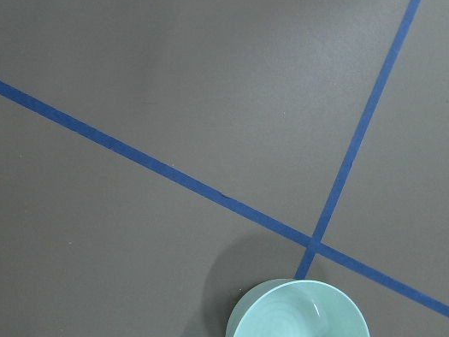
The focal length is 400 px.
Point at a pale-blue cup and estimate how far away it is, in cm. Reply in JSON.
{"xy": [286, 318], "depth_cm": 34.6}
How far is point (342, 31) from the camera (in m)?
0.37
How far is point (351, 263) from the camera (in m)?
0.36
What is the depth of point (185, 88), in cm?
34.4
